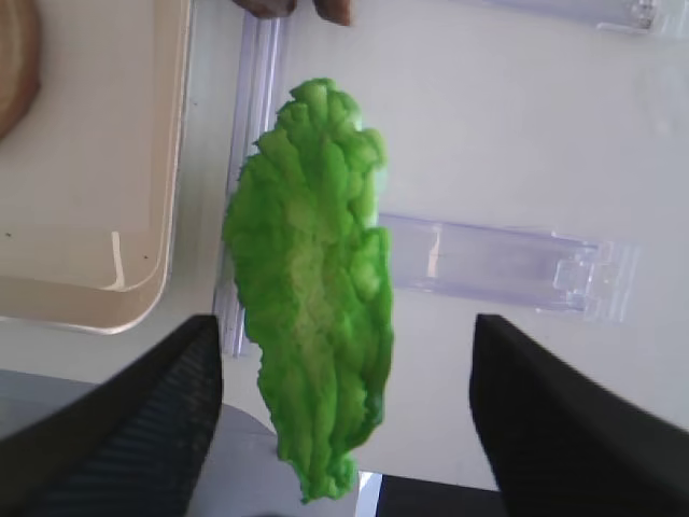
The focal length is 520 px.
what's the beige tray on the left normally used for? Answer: It's normally used for holding or carrying items.
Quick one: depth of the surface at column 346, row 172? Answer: about 5.0 inches
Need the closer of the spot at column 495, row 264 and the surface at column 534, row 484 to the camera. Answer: the surface at column 534, row 484
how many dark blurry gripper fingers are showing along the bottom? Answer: There are two dark gripper fingers.
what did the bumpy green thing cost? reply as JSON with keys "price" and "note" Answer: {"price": null, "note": "can't tell the price from a photo"}
